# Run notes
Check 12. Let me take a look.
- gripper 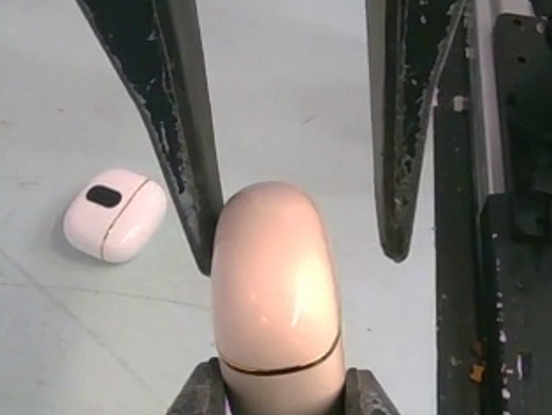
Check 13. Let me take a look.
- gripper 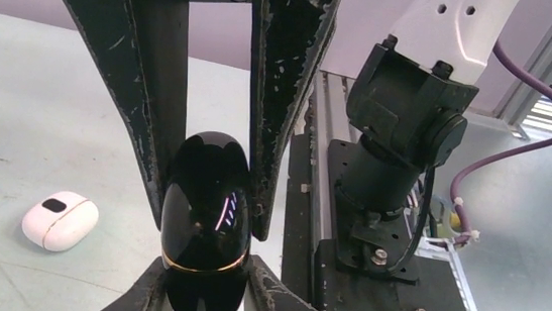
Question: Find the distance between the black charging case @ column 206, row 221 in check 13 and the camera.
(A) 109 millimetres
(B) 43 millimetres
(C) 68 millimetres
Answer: A

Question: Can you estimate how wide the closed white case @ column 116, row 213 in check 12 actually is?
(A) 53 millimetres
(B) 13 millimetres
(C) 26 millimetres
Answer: A

